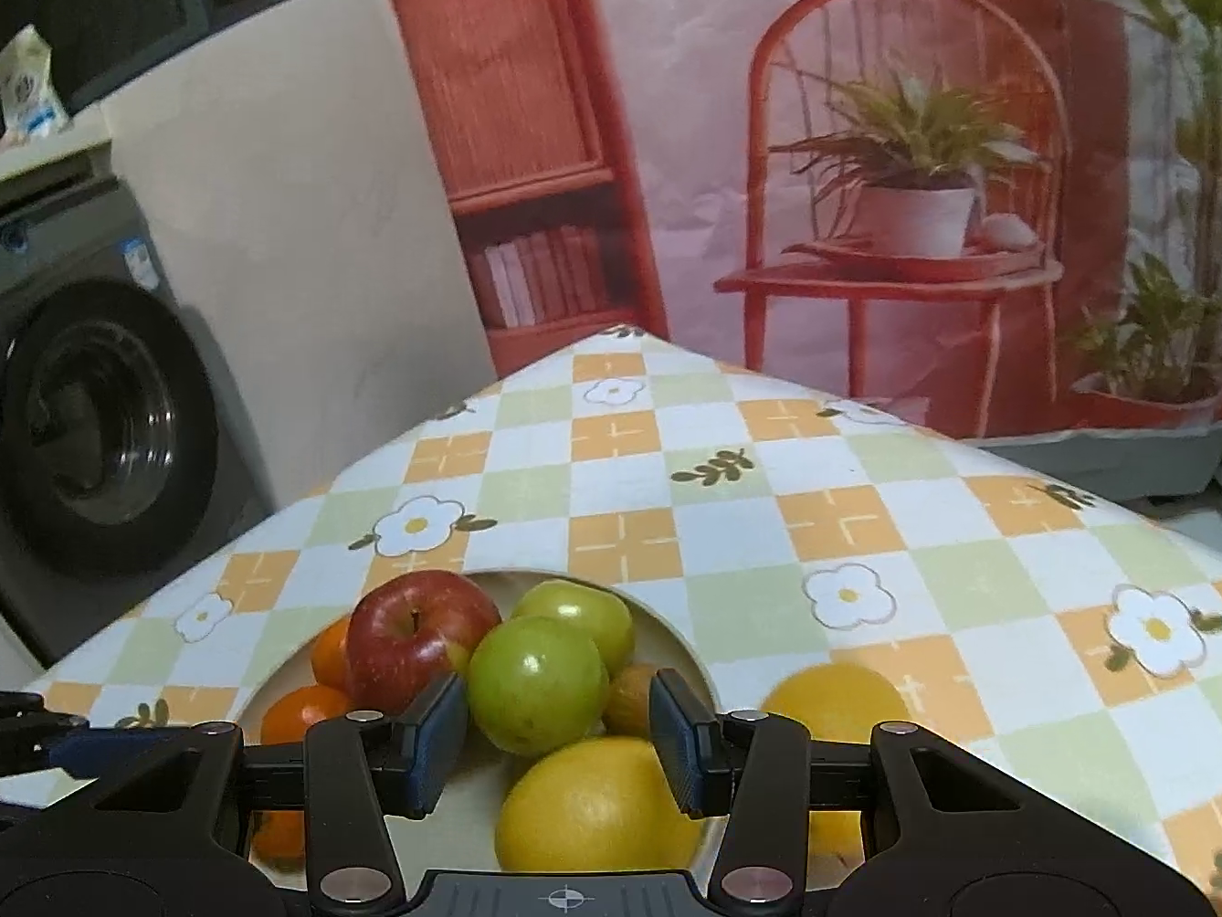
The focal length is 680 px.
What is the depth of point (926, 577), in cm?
27.9
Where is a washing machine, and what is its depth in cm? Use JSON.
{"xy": [38, 383], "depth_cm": 79.0}
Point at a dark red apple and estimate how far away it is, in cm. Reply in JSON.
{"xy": [414, 630], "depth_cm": 23.2}
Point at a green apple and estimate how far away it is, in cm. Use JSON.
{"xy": [596, 610], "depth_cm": 24.7}
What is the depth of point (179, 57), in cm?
81.7
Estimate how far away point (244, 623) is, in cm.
35.2
